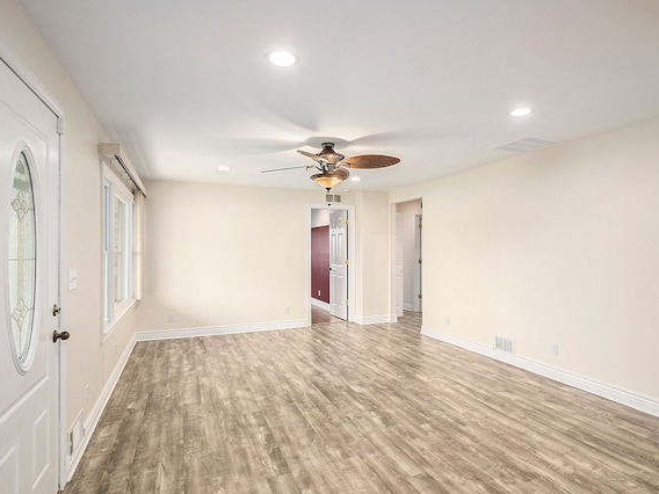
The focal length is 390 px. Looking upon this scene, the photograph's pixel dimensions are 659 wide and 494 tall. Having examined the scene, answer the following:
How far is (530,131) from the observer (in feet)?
11.6

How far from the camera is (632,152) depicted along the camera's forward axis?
336 centimetres

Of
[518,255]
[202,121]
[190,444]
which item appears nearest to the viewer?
[190,444]

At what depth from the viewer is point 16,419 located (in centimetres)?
166

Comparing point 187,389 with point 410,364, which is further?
point 410,364

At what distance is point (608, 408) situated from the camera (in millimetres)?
3312

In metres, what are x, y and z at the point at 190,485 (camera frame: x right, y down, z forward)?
(-0.81, 1.40, 2.29)

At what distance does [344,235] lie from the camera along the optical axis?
7413mm

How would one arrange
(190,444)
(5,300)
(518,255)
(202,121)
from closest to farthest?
(5,300)
(190,444)
(202,121)
(518,255)

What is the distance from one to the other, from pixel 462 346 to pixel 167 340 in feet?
14.4

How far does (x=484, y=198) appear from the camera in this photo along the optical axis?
506cm

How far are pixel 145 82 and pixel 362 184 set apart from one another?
167 inches

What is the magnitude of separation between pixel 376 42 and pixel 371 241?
5.23 meters

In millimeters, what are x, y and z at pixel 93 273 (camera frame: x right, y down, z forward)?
(-1871, 207, 3120)

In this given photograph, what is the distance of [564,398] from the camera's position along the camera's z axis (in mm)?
3549

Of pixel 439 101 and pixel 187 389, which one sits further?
pixel 187 389

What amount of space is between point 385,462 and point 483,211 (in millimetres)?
3600

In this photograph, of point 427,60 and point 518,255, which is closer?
point 427,60

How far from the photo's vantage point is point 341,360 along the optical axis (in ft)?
15.9

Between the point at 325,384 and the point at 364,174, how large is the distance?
298cm

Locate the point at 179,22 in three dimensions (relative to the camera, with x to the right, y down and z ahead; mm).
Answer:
(-730, -1094, 1903)

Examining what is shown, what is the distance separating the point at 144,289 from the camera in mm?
5992

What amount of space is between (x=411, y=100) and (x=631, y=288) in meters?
2.60
